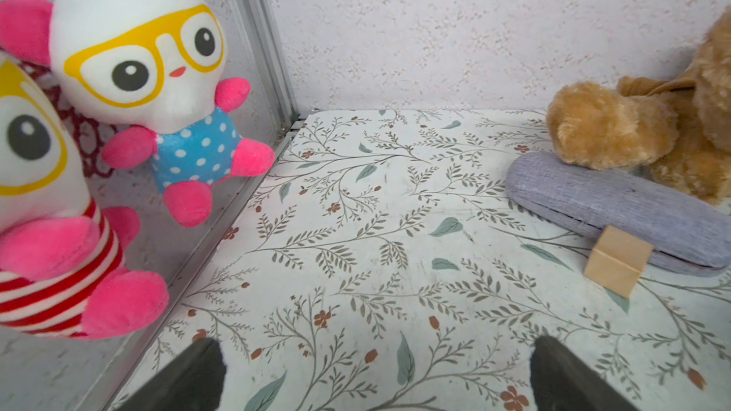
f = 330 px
| the tan cube at (x=621, y=253) offset from gripper (L/R) | 157 millimetres to the right |
| fingers to the tan cube at (x=621, y=253) forward along the approach axis | 108 millimetres |
